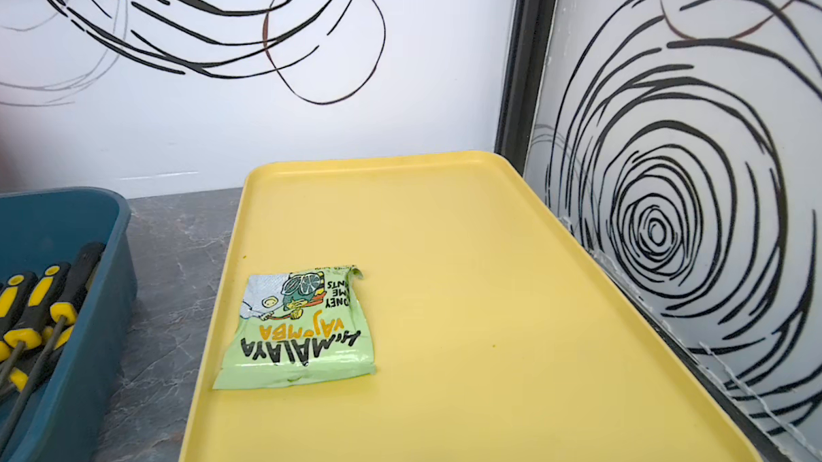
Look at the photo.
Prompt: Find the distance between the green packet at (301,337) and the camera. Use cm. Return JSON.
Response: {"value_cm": 28.6}

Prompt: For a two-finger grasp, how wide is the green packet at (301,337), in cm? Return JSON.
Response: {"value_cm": 8.2}

